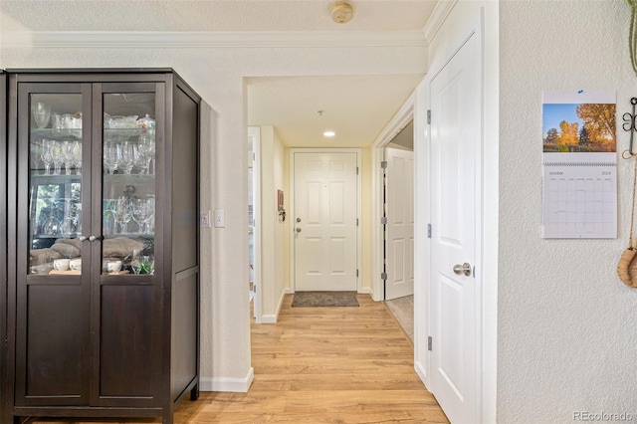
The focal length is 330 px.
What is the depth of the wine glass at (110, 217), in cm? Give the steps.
Opposite edges: (109, 199), (109, 234)
Actual size ≈ 19.7 cm
Size in the image = 234 - 199 = 35 px
Depth = focal length · actual size / size in the image = 330 · 19.7 / 35 = 185.7 cm
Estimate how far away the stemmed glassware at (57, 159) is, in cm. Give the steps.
Opposite edges: (56, 141), (57, 174)
Actual size ≈ 18.5 cm
Size in the image = √((57 - 56)² + (174 - 141)²) = 33 px
Depth = focal length · actual size / size in the image = 330 · 18.5 / 33 = 185.0 cm
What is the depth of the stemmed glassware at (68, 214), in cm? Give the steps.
Opposite edges: (71, 199), (66, 236)
Actual size ≈ 20.8 cm
Size in the image = √((71 - 66)² + (236 - 199)²) = 37 px
Depth = focal length · actual size / size in the image = 330 · 20.8 / 37 = 185.5 cm
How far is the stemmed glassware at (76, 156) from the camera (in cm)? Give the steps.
Opposite edges: (77, 141), (77, 175)
Actual size ≈ 18.8 cm
Size in the image = 175 - 141 = 34 px
Depth = focal length · actual size / size in the image = 330 · 18.8 / 34 = 182.5 cm
